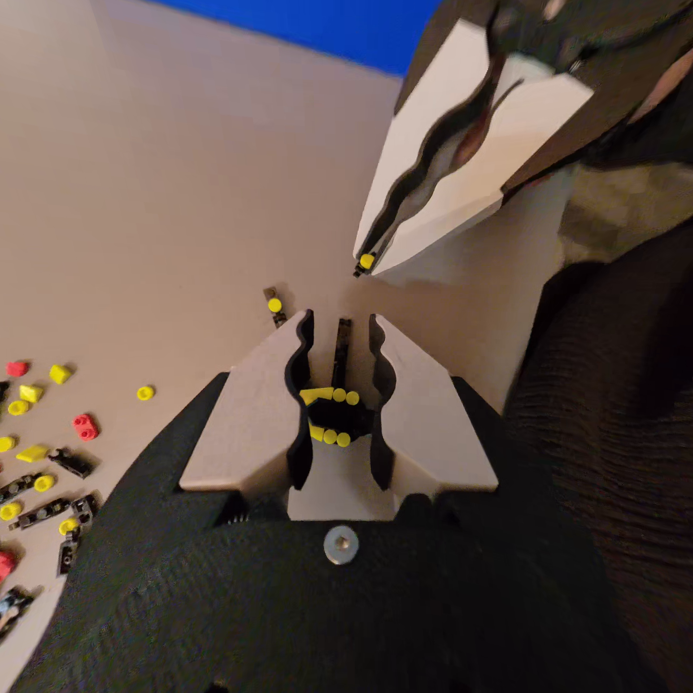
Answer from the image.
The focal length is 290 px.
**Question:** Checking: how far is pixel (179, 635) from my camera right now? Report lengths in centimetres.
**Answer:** 4.1

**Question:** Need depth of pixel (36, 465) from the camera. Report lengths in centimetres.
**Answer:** 16.2

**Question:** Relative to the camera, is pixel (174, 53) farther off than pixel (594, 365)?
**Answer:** yes

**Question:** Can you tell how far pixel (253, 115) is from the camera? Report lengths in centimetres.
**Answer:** 21.2

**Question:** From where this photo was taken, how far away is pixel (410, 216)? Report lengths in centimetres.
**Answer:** 13.3

